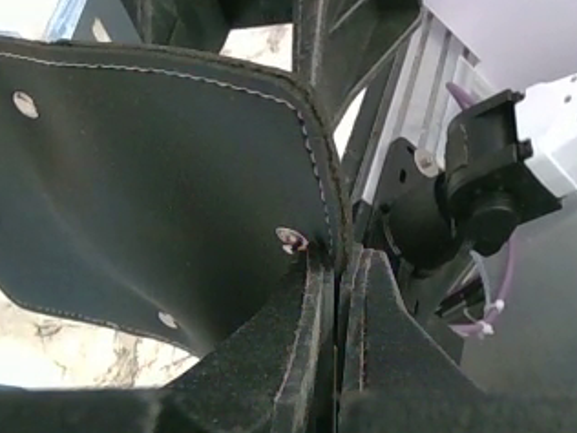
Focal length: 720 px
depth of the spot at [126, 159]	15 centimetres
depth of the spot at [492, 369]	57 centimetres
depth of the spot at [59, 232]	18 centimetres
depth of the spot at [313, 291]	11 centimetres
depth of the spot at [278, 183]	13 centimetres
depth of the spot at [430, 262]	53 centimetres
